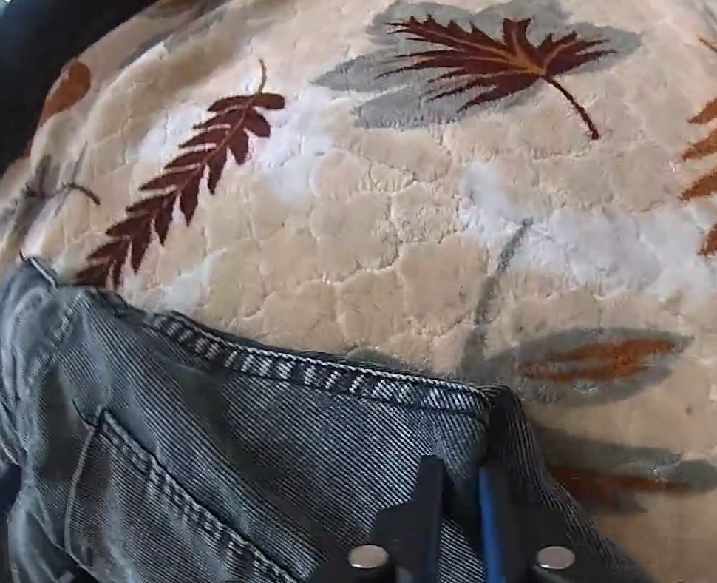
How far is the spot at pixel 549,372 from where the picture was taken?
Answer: 13.6 cm.
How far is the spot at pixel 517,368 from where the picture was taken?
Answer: 14.0 cm.
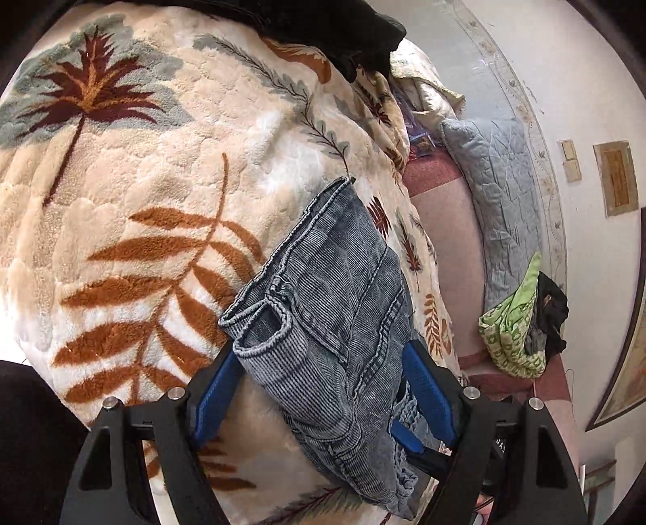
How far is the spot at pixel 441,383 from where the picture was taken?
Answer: 7.9 cm.
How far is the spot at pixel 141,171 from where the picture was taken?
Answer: 8.6 cm.
